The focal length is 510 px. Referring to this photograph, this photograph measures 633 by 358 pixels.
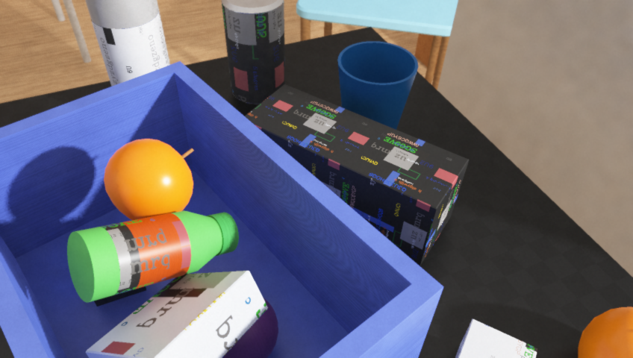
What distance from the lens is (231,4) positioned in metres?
0.525

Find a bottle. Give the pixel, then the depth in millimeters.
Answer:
(145, 251), 312 millimeters

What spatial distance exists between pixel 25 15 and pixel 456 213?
233.6 cm

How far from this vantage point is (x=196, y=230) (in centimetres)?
33.9

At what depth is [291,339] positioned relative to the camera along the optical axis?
391 mm

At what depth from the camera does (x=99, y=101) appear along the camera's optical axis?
40.6 centimetres

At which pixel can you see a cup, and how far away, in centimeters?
[376,69], 55.4 centimeters

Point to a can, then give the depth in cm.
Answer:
(254, 48), 54.8 cm

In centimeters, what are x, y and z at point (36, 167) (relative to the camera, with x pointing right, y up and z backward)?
(-22.1, 0.9, -40.2)

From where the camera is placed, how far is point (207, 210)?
18.96 inches

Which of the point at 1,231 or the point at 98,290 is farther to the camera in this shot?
the point at 1,231

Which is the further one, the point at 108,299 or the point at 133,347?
the point at 108,299

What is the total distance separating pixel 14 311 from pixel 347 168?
253mm

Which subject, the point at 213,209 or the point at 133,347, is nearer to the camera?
the point at 133,347

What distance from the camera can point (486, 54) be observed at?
77.4 centimetres

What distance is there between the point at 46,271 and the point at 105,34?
228 mm

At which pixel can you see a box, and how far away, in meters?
(368, 166), 0.424 meters

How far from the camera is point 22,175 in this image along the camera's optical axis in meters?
0.398

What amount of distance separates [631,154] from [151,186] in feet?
1.780

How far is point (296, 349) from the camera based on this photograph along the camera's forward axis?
0.385 meters

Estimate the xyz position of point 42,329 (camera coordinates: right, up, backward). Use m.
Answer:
(-0.167, -0.091, -0.310)
